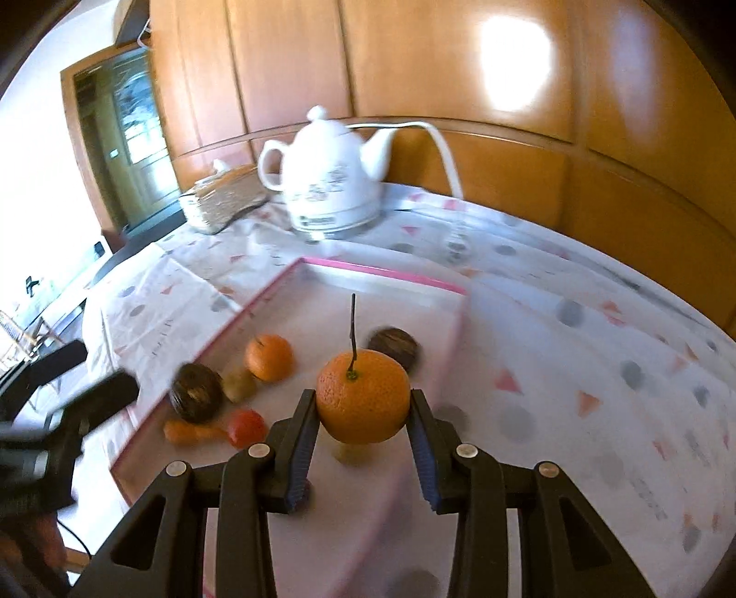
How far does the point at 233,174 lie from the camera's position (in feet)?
1.62

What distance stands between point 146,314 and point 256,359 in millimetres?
273

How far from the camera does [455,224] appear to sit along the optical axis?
39.1 cm

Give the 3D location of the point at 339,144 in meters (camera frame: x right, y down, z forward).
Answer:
(-0.030, -0.238, 0.328)

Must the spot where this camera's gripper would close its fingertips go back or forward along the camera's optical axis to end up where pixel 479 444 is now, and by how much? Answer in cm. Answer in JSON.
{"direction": "forward", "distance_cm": 4.2}

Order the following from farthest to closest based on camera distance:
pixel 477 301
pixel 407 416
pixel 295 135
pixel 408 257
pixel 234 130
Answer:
pixel 234 130 → pixel 295 135 → pixel 408 257 → pixel 477 301 → pixel 407 416

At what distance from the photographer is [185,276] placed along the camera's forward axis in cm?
39.1

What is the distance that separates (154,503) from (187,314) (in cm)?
31.8

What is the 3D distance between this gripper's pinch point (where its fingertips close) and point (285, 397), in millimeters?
105

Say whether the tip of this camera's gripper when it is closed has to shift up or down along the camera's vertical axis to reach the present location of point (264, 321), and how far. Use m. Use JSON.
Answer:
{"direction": "up", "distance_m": 0.035}

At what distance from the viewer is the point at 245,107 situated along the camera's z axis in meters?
0.55

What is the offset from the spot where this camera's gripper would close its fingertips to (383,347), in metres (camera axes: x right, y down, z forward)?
(0.015, -0.016, 0.079)

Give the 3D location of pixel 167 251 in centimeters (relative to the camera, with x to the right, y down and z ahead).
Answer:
(-41.4, -14.8, 48.7)

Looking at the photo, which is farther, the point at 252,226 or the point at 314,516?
the point at 252,226

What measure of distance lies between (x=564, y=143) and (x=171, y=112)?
1404mm

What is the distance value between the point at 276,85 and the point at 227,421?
0.67 meters

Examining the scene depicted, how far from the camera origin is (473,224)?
1.239 ft

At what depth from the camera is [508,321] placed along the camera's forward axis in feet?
0.81

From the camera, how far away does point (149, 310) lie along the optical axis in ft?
1.10

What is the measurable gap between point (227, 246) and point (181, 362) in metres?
0.26

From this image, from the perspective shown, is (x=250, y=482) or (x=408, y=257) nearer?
(x=250, y=482)

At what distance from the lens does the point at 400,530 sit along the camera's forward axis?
0.445ft

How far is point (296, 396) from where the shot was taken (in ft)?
0.69

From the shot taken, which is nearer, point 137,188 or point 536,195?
point 536,195

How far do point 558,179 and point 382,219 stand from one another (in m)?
0.28

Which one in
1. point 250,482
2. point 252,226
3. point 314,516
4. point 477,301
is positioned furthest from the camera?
point 252,226

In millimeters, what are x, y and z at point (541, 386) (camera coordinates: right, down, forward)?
(150, 54, 197)
